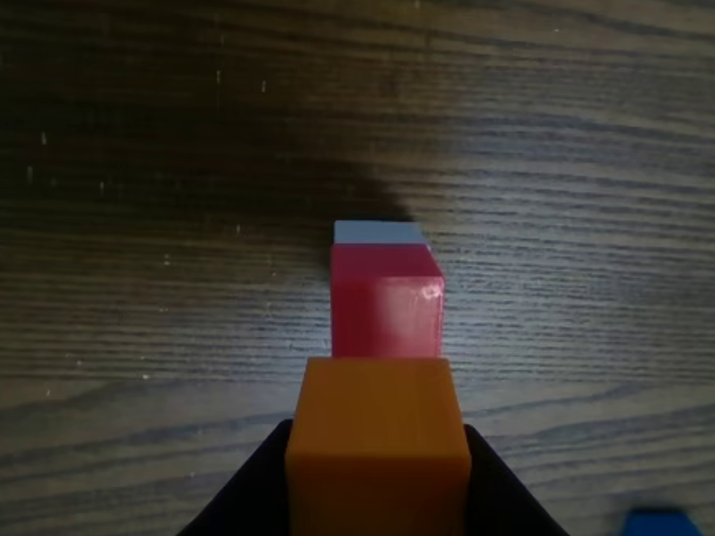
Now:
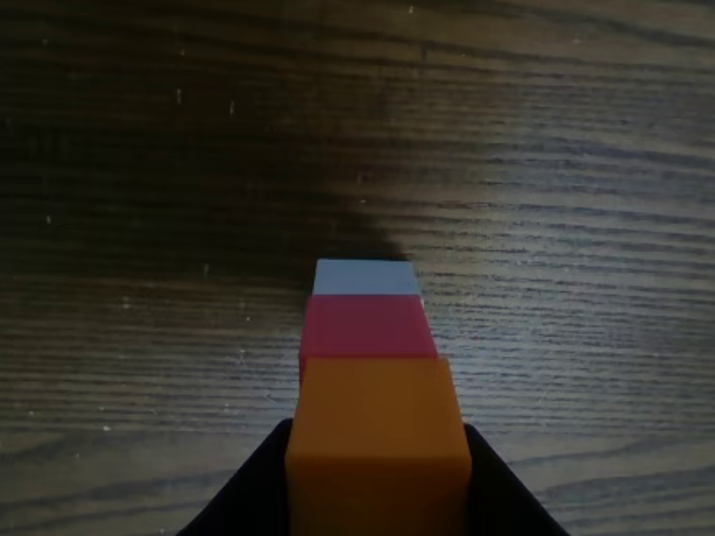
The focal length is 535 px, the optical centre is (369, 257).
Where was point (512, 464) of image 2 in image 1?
[506, 408]
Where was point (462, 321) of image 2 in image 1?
[462, 276]
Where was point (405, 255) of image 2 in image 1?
[412, 217]
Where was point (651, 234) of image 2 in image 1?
[624, 198]
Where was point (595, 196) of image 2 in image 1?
[575, 164]
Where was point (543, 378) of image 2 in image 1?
[533, 329]
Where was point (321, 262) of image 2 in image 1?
[338, 223]
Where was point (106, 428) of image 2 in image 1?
[145, 376]
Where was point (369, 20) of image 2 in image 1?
[381, 12]
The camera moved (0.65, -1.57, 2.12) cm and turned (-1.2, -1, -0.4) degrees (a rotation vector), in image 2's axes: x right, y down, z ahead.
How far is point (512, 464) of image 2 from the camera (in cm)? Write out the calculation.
Match in image 1: (506, 408)
Lens distortion: small
Corrected for the turn = (506, 408) rotated by (1.2, 1, 0.4) degrees = (514, 398)
Shift in y = 398 - 464 = -66 px
Pixels from centre = 398 - 257 = 141 px
Depth = (focal length · move down - pixels from centre · move ahead) / shift = (535 · (-1.57) - 141 · 2.12) / (-66) = (-839.95 - 298.92) / (-66) = -1138.87 / (-66) = 17.3 cm
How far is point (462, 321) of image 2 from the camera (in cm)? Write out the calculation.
Match in image 1: (462, 276)
Lens distortion: small
Corrected for the turn = (462, 276) rotated by (1.2, 1, 0.4) degrees = (472, 266)
Shift in y = 266 - 321 = -55 px
Pixels from centre = 266 - 257 = 9 px
Depth = (focal length · move down - pixels from centre · move ahead) / shift = (535 · (-1.57) - 9 · 2.12) / (-55) = (-839.95 - 19.08) / (-55) = -859.03 / (-55) = 15.6 cm
